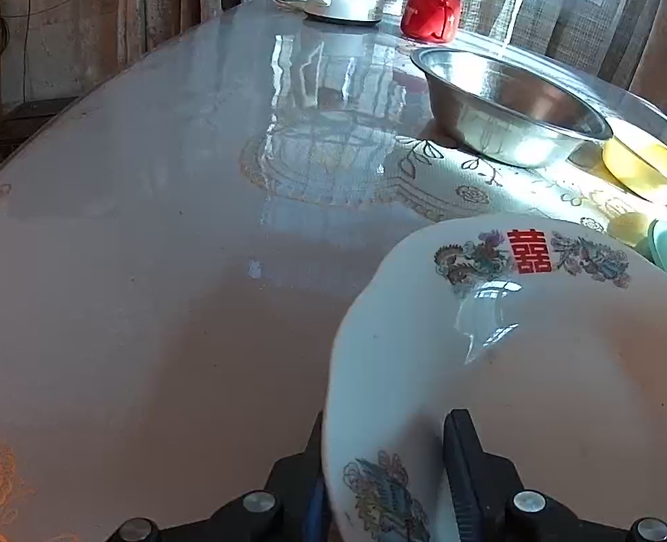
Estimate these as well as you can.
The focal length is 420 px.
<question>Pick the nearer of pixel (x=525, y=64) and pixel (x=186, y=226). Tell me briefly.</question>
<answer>For pixel (x=525, y=64) versus pixel (x=186, y=226), closer to the camera is pixel (x=186, y=226).</answer>
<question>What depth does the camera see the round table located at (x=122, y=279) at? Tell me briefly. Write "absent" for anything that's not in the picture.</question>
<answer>The estimated depth of the round table located at (x=122, y=279) from the camera is 6.9 inches.</answer>
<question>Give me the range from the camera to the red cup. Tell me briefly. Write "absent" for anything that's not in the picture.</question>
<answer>The red cup sits 21.8 inches from the camera.</answer>
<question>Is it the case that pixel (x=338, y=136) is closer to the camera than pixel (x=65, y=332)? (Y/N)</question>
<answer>N</answer>
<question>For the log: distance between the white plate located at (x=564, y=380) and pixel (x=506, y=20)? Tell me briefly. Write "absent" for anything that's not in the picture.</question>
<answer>Measured point to point, the white plate located at (x=564, y=380) and pixel (x=506, y=20) are 44.4 inches apart.</answer>
